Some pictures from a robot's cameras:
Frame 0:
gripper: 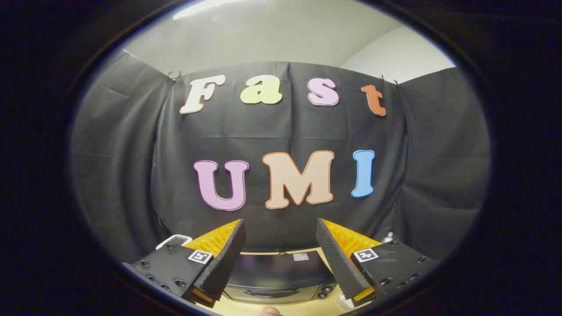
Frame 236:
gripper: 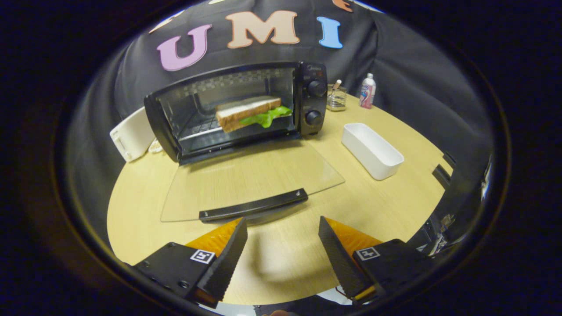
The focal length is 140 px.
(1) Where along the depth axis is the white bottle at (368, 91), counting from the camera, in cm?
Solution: 46.7 cm.
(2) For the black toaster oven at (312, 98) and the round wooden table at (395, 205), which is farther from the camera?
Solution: The black toaster oven.
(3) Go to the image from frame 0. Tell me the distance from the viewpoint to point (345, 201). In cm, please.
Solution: 73.3 cm.
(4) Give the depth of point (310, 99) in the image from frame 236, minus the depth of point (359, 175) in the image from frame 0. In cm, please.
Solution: -48.8 cm.
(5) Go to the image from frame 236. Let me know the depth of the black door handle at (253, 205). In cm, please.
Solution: 16.3 cm.
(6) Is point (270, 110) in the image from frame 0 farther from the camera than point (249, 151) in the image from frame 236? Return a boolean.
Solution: True
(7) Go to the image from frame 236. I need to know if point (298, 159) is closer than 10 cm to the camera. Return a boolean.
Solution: False
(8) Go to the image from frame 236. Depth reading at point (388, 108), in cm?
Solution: 74.6 cm.
